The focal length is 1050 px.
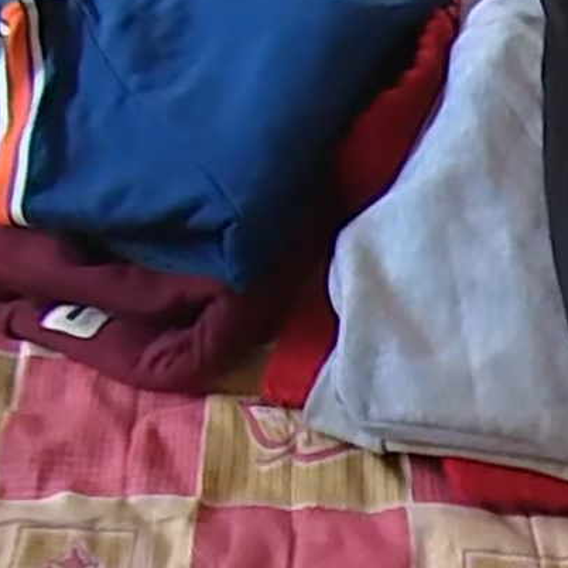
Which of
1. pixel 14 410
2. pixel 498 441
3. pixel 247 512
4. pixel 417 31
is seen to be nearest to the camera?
pixel 498 441

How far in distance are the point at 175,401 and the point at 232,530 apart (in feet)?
0.290

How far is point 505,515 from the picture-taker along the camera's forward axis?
480mm

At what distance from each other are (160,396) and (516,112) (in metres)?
0.240

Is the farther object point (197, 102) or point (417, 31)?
point (417, 31)

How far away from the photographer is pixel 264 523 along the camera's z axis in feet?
1.607

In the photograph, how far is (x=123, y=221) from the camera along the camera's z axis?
529mm

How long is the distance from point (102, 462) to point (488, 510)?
7.37 inches

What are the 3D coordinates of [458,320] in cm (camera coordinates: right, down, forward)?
(8.1, 1.7, 48.0)

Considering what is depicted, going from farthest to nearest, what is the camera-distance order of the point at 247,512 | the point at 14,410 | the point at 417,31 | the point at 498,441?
the point at 417,31 → the point at 14,410 → the point at 247,512 → the point at 498,441

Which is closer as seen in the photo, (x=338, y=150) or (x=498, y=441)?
(x=498, y=441)

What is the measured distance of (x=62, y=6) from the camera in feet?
2.014

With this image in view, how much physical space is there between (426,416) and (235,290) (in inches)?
5.16

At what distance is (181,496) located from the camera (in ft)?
1.637

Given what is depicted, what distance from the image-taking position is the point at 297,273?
0.567 m

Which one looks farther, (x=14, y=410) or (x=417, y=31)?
(x=417, y=31)

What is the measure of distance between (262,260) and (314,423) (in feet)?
0.285

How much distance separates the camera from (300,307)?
577 millimetres

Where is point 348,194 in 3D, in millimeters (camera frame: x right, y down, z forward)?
(36, -50, 588)

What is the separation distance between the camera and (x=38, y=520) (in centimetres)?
49.3

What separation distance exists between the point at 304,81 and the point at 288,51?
0.023 meters

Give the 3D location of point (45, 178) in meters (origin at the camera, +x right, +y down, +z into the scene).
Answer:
(-0.118, -0.052, 0.544)

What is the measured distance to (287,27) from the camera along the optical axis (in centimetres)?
59.3
